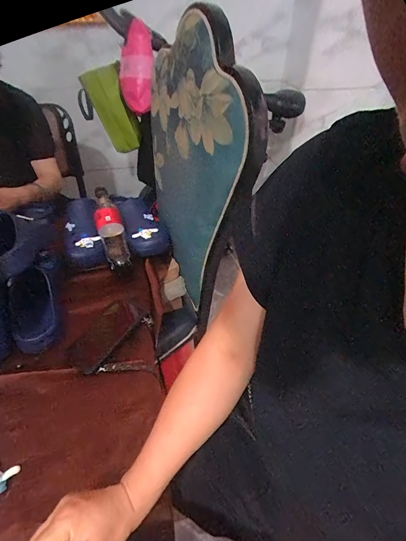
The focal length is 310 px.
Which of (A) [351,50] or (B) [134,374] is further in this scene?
(A) [351,50]

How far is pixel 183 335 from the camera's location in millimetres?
857

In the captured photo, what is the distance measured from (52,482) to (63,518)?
148 mm

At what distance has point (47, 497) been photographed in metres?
0.422

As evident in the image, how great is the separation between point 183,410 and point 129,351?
250 mm

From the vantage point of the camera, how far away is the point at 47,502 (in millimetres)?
418

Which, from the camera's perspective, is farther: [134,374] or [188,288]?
[188,288]

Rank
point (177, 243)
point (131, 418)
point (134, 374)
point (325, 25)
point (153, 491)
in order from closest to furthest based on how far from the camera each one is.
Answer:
point (153, 491) < point (131, 418) < point (134, 374) < point (177, 243) < point (325, 25)

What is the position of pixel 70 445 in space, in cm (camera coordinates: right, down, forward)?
(-19.9, 26.1, 46.6)

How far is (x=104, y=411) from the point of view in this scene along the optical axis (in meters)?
0.499

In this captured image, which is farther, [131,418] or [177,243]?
[177,243]

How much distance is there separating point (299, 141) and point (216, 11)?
1.158 m

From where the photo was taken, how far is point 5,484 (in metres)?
0.416

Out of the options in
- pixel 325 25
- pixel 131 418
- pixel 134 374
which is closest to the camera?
pixel 131 418

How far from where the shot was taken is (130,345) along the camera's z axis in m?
0.601

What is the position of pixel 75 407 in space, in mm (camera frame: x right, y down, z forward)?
(-205, 220, 499)

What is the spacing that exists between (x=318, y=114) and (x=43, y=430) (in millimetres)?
1652

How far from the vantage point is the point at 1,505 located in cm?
40.5

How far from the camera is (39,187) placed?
0.966 metres

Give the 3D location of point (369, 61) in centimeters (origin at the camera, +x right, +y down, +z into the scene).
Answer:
(77.7, -97.8, 145.6)

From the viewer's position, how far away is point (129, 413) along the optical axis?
50.2 centimetres

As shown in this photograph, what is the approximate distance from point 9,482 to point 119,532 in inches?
7.77

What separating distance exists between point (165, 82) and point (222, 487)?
2.413 ft
